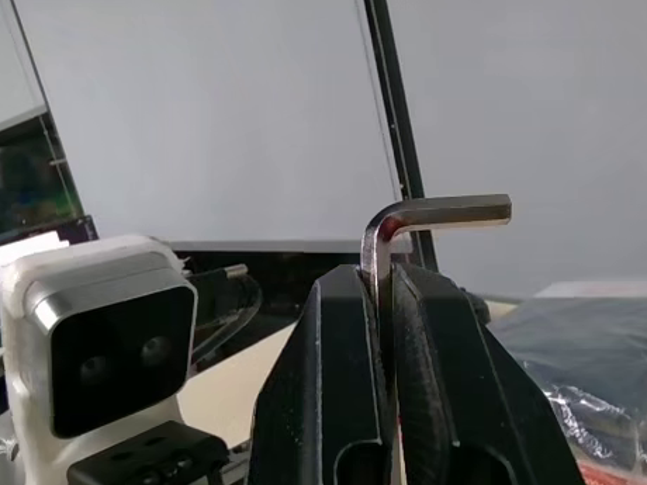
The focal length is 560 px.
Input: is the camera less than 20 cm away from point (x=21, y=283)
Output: Yes.
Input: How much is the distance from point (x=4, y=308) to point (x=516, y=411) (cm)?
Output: 12.3
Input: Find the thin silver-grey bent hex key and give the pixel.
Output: (x=417, y=218)
